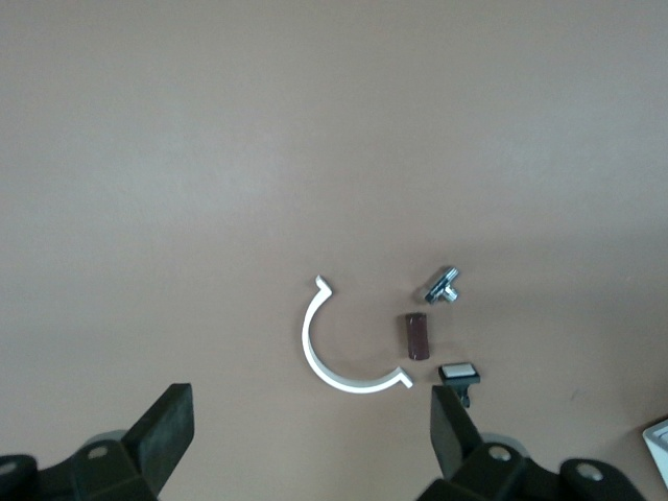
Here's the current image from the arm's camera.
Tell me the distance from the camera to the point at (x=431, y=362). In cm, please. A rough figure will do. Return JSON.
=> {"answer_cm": 58}
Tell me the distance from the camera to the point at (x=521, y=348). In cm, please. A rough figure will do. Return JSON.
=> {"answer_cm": 58}
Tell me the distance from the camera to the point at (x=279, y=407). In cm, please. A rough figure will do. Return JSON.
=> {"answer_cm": 59}
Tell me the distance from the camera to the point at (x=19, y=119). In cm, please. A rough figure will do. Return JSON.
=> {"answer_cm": 54}
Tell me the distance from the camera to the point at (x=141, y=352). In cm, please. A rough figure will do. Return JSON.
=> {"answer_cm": 58}
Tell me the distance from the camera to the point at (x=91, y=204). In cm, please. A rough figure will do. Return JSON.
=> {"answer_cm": 55}
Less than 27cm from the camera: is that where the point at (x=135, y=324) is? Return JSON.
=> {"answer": false}
